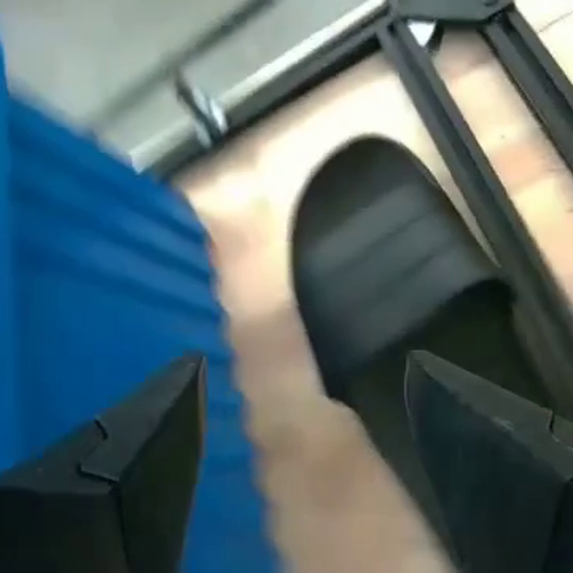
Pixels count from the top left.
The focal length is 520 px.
| fingertip advance needed to reach the black slide located at (392,271) | 15.4cm |
| the black slide located at (392,271) offset from gripper (L/R) | right: 5.1cm |
